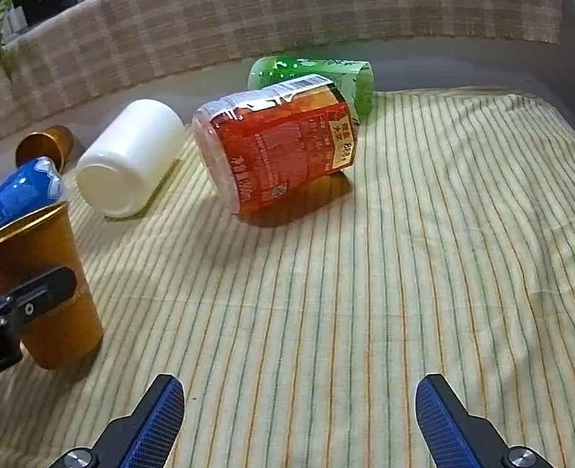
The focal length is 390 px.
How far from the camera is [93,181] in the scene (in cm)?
29.1

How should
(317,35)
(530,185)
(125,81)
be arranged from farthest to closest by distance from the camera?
(125,81) > (317,35) > (530,185)

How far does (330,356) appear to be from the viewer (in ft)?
0.61

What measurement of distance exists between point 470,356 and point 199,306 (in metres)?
0.15

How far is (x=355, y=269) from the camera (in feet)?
0.74

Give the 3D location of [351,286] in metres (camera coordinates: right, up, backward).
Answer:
(0.036, -0.029, -0.218)

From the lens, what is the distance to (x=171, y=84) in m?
0.44

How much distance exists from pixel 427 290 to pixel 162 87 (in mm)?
394

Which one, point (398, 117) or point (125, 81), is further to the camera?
point (125, 81)

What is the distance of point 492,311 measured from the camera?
0.590ft

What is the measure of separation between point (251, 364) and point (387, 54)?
363 millimetres

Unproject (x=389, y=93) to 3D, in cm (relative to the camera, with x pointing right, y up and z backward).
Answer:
(11.0, 15.6, -39.8)

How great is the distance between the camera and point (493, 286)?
7.57 inches

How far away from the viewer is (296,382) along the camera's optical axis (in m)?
0.18

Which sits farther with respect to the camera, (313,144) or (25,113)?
(25,113)

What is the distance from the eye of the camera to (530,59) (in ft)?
1.22

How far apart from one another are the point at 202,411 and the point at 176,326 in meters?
0.06
